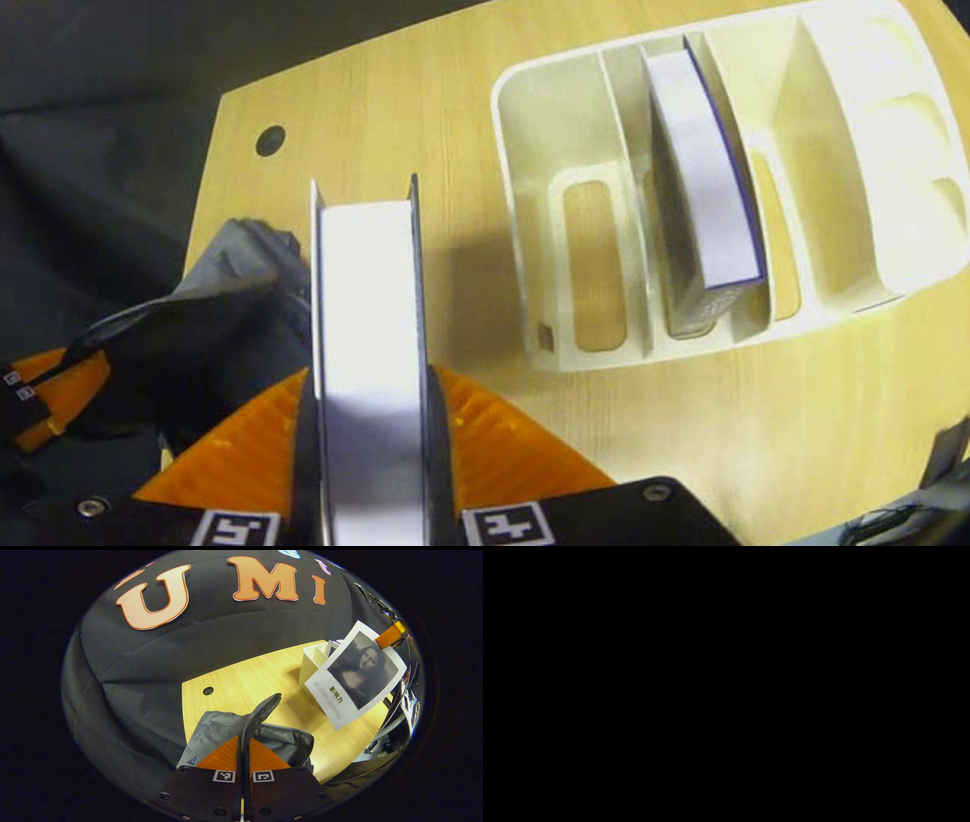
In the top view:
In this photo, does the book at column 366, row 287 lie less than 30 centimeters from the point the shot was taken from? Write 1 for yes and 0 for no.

1

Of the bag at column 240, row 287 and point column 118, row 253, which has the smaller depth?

bag at column 240, row 287

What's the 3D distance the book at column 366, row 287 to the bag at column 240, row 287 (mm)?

392

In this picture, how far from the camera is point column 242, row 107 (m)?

0.723

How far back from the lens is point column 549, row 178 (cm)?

48.6

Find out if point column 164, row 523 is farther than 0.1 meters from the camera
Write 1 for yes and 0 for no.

0

